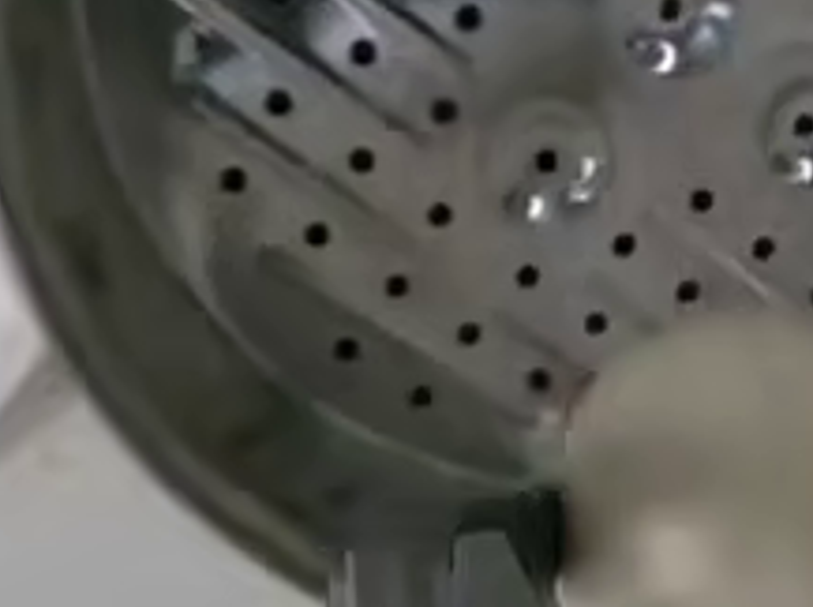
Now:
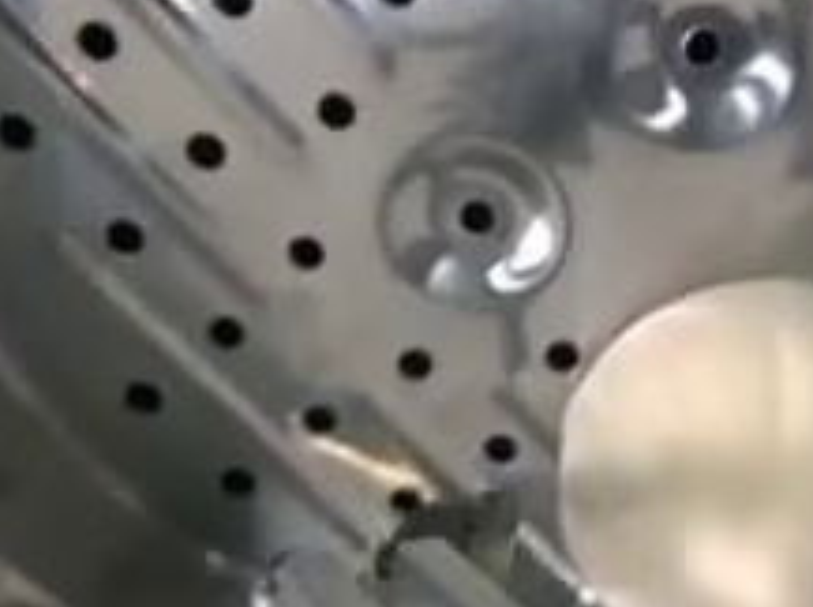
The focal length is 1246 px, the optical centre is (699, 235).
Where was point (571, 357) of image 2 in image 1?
[630, 244]
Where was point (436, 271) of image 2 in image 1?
[529, 206]
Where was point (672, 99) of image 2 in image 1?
[663, 48]
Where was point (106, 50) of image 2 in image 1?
[285, 107]
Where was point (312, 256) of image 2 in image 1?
[444, 216]
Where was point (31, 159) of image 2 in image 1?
[245, 195]
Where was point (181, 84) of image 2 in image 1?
[339, 118]
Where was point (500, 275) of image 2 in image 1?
[571, 194]
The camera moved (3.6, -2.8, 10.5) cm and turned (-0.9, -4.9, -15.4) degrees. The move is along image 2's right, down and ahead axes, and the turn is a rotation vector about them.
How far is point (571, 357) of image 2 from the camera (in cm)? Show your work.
Match in image 1: (630, 244)
Lens distortion: small
Without the rotation = (630, 244) rotated by (0.9, 4.9, 15.4) degrees = (738, 220)
Disparity in x = 738 - 571 = 167 px
Pixels from centre = 738 - 699 = 39 px
Depth = (focal length · move right - pixels from centre · move ahead) / disparity = (1246 · 3.6 - 39 · 10.5) / 167 = (4485.6 - 409.5) / 167 = 4076.1 / 167 = 24.4 cm
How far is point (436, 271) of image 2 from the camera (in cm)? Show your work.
Match in image 1: (529, 206)
Lens distortion: small
Without the rotation = (529, 206) rotated by (0.9, 4.9, 15.4) degrees = (651, 157)
Disparity in x = 651 - 436 = 215 px
Pixels from centre = 651 - 699 = -48 px
Depth = (focal length · move right - pixels from centre · move ahead) / disparity = (1246 · 3.6 - (-48) · 10.5) / 215 = (4485.6 - (-504)) / 215 = 4989.6 / 215 = 23.2 cm
